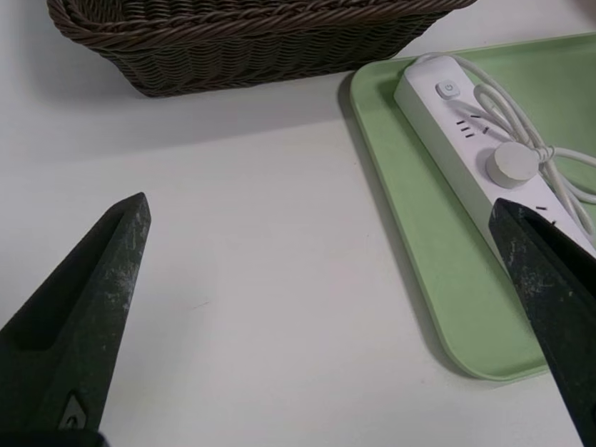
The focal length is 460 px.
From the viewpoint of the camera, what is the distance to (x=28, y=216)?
0.318m

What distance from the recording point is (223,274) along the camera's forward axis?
1.035ft

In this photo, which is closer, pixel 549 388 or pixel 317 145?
pixel 549 388

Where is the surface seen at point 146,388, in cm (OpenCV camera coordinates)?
(-9.3, 10.2, 27.9)

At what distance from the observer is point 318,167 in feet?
1.183

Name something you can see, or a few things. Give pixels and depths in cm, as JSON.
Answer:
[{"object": "white power strip", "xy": [455, 128], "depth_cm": 34.9}, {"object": "tray", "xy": [419, 249], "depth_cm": 33.6}]

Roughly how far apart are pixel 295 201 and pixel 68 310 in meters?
0.269

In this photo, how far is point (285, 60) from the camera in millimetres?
360

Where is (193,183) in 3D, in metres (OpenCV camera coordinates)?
(-0.079, -0.030, 0.344)

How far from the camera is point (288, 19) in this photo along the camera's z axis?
289 mm

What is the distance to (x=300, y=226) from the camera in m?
0.337

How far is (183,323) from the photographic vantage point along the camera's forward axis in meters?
0.299

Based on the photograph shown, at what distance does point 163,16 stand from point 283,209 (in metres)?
0.209

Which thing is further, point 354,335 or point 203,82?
point 203,82

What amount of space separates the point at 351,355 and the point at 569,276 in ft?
0.724

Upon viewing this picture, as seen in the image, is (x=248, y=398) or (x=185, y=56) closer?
(x=248, y=398)

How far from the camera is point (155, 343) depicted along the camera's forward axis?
0.291 metres

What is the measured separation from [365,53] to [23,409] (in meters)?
0.370
